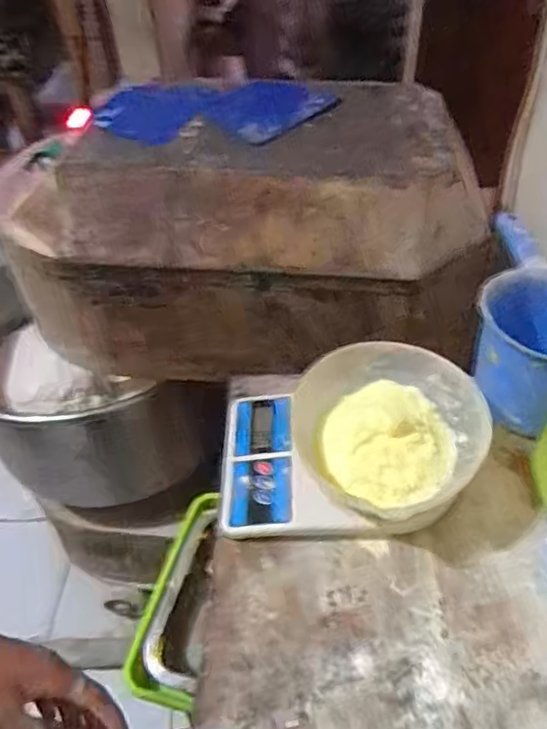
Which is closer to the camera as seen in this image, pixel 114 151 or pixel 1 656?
pixel 1 656

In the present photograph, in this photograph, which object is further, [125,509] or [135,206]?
[125,509]

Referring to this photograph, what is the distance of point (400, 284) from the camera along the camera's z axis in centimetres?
68.4

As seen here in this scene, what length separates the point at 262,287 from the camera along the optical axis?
70.3cm

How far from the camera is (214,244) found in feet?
2.243

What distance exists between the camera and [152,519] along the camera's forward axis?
113.9cm

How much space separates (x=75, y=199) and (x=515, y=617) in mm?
622

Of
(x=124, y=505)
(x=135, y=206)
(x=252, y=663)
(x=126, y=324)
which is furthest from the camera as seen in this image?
(x=124, y=505)

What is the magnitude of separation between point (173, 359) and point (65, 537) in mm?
617

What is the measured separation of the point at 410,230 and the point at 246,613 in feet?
1.444

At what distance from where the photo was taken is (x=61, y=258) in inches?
28.20

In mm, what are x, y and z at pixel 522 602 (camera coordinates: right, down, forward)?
(204, 195, 471)

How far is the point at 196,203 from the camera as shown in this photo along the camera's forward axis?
0.674 m

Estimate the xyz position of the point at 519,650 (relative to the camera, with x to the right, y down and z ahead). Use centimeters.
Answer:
(19.2, 22.2, 44.7)

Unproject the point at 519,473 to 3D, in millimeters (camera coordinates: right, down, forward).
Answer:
(241, 106, 563)

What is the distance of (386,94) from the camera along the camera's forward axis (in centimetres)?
78.1

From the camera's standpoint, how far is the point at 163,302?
72.4 cm

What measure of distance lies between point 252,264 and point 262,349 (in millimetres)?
128

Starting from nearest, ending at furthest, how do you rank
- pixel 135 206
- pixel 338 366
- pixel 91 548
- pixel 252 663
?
pixel 252 663, pixel 338 366, pixel 135 206, pixel 91 548

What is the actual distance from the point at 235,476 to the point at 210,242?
28.2 centimetres

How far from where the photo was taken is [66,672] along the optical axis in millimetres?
425

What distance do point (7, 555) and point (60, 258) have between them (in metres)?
1.113

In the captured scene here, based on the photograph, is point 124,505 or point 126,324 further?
point 124,505
